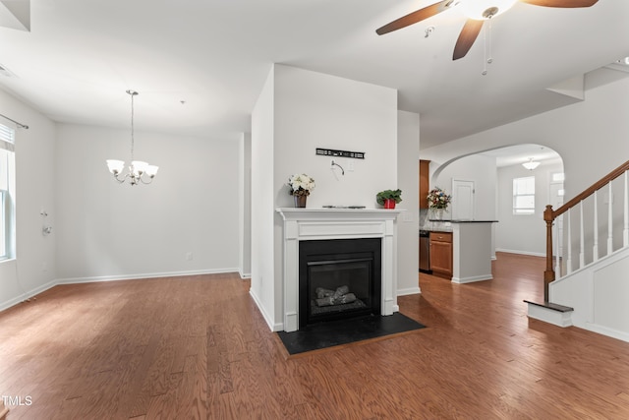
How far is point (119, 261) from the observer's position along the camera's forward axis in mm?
5062

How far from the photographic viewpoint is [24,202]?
394 centimetres

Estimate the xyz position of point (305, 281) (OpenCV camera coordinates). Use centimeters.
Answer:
(-10, 78, 295)

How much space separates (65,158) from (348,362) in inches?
224

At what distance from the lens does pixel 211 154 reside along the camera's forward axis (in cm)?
565

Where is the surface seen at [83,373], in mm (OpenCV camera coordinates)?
(-1831, 1290, 2152)

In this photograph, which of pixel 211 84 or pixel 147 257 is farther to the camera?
pixel 147 257

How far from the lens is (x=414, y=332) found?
286cm

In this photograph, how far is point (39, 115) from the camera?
4.27 meters

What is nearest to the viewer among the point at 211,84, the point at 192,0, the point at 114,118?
the point at 192,0

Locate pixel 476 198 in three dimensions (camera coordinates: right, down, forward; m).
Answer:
(4.63, -0.34, 7.80)

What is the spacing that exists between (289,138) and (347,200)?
3.20 feet

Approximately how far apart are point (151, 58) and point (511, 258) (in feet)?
30.9

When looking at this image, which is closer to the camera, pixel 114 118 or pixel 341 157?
pixel 341 157

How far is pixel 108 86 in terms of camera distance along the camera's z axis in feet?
11.1

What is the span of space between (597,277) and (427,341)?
2.02 meters

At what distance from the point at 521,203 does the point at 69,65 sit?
35.8 ft

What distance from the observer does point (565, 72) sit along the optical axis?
3.13m

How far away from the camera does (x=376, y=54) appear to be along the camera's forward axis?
2750mm

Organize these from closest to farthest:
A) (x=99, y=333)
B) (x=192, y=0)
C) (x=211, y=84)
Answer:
(x=192, y=0) < (x=99, y=333) < (x=211, y=84)

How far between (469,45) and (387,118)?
1.38 metres

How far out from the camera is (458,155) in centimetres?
597

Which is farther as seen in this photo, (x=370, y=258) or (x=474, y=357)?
(x=370, y=258)
